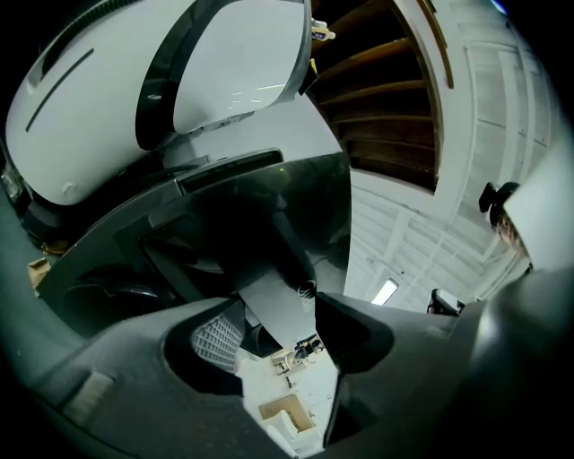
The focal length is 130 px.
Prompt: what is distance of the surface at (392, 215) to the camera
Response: The depth is 170.0 cm.

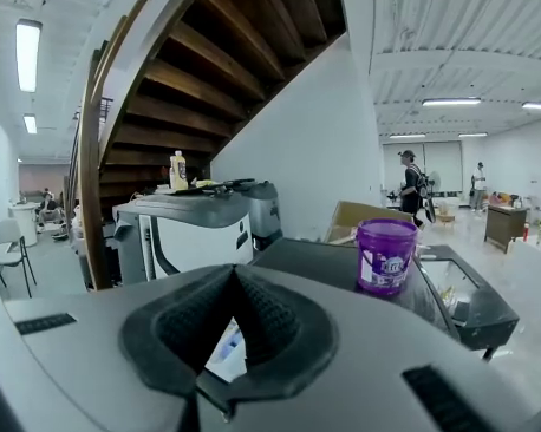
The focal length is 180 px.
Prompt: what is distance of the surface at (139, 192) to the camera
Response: The depth is 158.1 cm.

